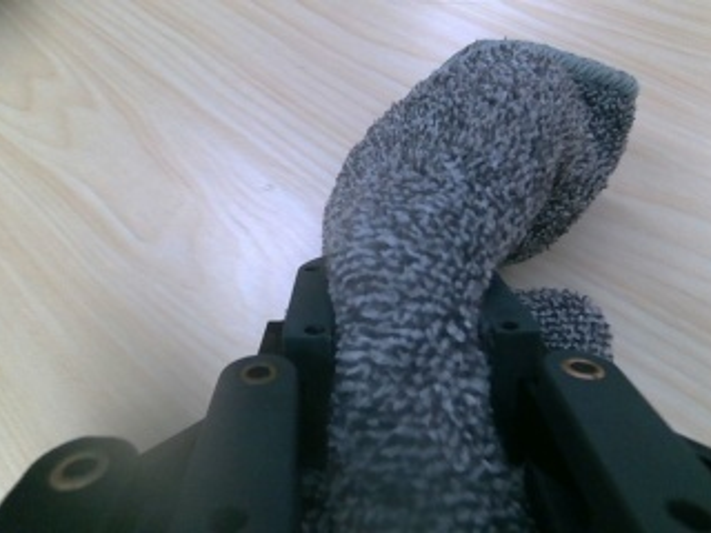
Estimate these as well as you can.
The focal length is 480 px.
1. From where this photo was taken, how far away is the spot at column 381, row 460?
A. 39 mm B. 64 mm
B.
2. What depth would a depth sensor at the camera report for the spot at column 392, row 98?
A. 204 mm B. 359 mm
A.
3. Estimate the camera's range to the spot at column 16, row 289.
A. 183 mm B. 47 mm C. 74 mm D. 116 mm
A.
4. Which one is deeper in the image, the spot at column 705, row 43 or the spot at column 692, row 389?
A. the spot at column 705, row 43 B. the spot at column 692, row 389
A.
